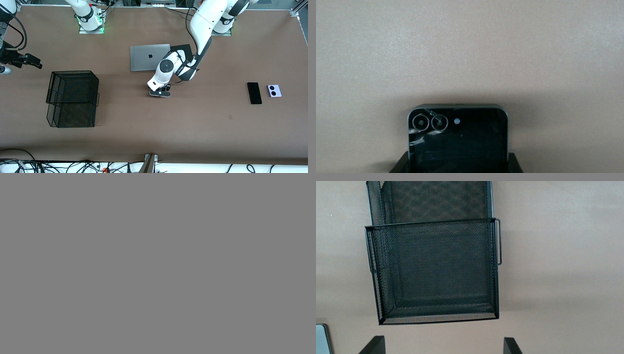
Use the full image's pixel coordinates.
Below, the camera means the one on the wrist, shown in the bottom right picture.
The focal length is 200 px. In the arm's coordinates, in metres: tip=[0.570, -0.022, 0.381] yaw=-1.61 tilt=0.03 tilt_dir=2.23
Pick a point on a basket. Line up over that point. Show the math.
Basket: pixel (432, 247)
Spot straight below the gripper: (456, 272)
Gap right in the picture ≈ -0.063 m
Gap up in the picture ≈ 0.067 m
Picture right, in the arm's axes = (cos(yaw), sin(yaw)) = (cos(-1.61), sin(-1.61)) = (-0.039, -0.999)
Picture up, in the arm's axes = (-sin(yaw), cos(yaw)) = (0.999, -0.039)
Move = gap right * picture right + gap up * picture up = -0.063 * (-0.039, -0.999) + 0.067 * (0.999, -0.039) = (0.069, 0.060) m
Target = tip + move = (0.570, -0.022) + (0.069, 0.060) = (0.639, 0.038) m
Length of the move = sqrt(0.069^2 + 0.060^2) = 0.091 m
Lined up to begin with (within 0.02 m)? 0.091 >= 0.02, so no
